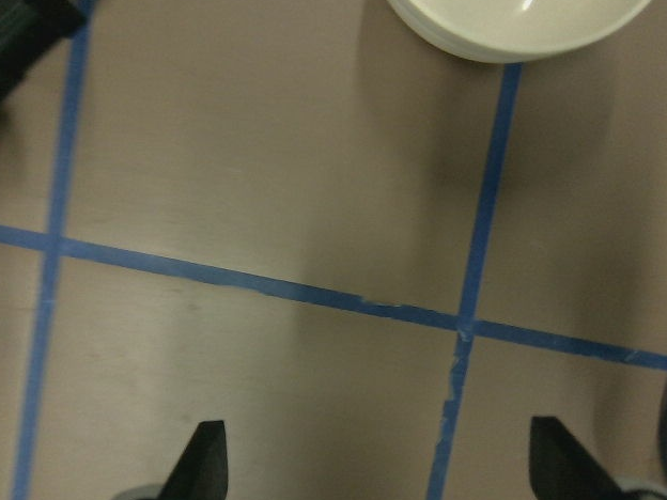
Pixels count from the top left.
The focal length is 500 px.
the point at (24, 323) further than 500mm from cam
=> No
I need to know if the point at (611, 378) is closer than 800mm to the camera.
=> Yes
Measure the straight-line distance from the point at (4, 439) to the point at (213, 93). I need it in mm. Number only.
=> 246
